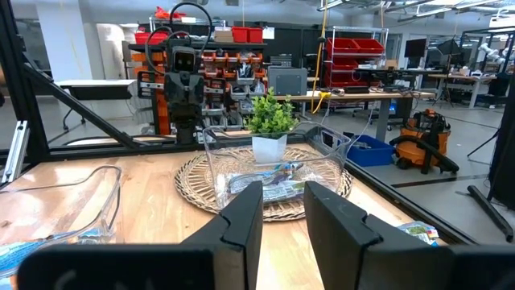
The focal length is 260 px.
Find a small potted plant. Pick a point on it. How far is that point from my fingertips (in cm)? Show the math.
Where the fingertips would meet: pixel (284, 190), depth ≈ 10.9 cm
Small potted plant: pixel (272, 121), depth ≈ 59.7 cm
Ahead = object depth − fingertip depth = 59.7 − 10.9 = 48.8 cm
Right of the fingertips ≈ 2.0 cm
Down from the fingertips ≈ -7.5 cm
Straight-line distance = √(ahead² + right² + down²) = √(48.8² + 2.0² + (-7.5)²) = 49.4 cm
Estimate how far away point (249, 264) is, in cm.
6.4
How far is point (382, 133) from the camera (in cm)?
338.3
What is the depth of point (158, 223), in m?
0.424
